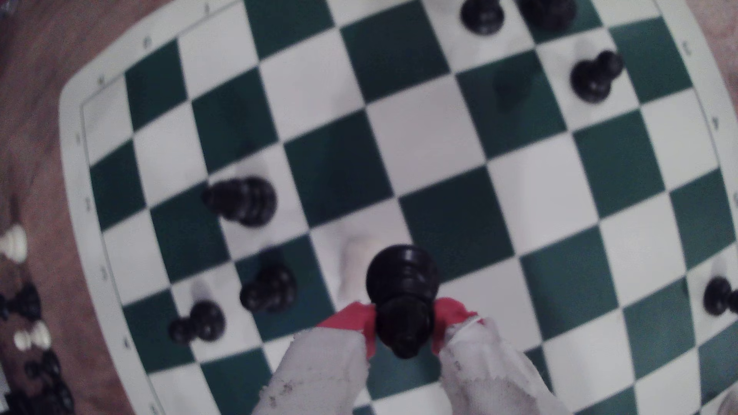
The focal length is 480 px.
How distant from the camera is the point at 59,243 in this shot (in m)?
0.200

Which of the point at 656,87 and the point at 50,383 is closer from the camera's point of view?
the point at 656,87

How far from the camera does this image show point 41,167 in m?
0.202

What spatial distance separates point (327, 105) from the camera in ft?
0.595

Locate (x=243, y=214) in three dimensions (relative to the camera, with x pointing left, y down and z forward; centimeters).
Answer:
(5.1, -0.1, 16.3)

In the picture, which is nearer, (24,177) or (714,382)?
(714,382)

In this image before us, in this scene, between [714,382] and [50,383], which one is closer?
[714,382]

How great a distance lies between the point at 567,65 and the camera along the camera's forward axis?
0.171 metres

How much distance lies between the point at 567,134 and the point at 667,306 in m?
0.087

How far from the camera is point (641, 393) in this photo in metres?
0.168

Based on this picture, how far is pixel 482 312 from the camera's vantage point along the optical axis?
6.97 inches

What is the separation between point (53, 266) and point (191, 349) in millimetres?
107

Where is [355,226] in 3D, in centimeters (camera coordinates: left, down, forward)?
(1.2, 0.3, 18.2)

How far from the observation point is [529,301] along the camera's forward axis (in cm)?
17.5

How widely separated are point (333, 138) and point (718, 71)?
18.8 cm

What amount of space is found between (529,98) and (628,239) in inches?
2.75

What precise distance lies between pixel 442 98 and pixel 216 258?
0.370 ft

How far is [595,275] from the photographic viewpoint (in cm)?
17.2

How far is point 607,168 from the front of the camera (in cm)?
17.0

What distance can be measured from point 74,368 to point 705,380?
0.338 meters

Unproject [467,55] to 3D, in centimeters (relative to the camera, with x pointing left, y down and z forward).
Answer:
(-3.1, -6.4, 17.5)
